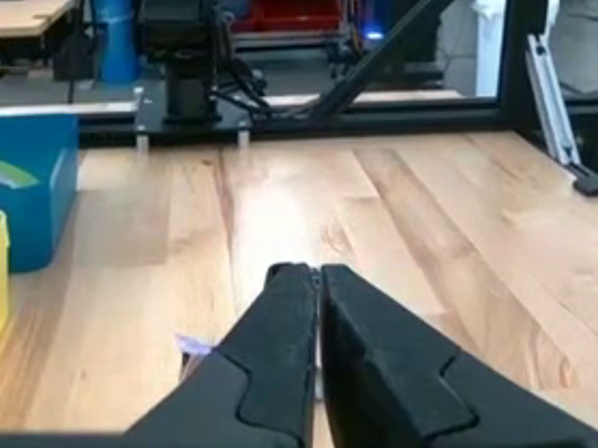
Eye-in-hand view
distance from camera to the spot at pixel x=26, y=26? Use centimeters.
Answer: 187.3 cm
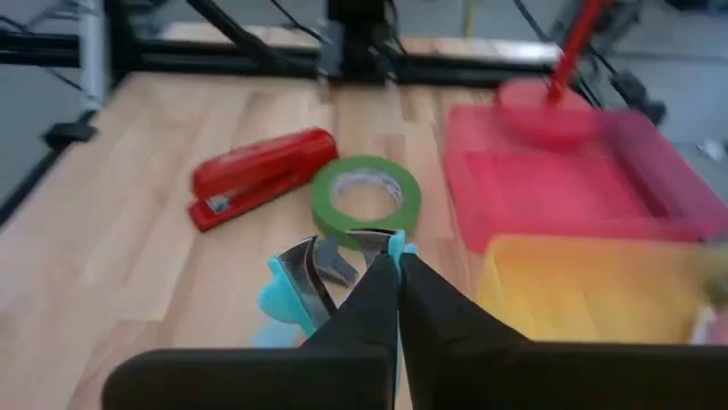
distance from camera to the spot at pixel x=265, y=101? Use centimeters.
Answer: 54.6 cm
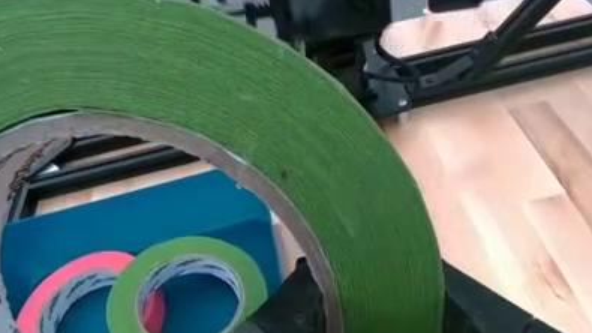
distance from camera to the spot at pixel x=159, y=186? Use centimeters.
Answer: 43.0 cm
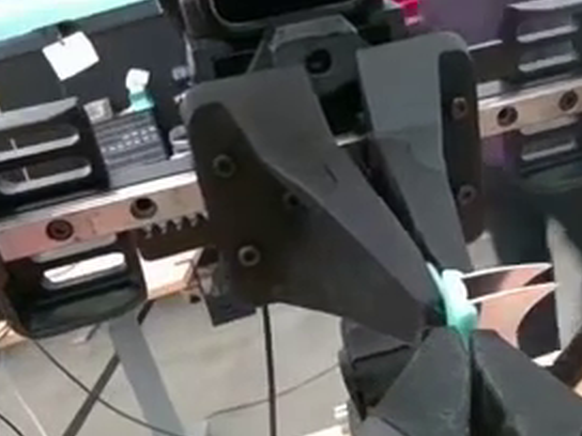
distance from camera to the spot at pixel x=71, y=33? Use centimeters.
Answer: 415.1 cm
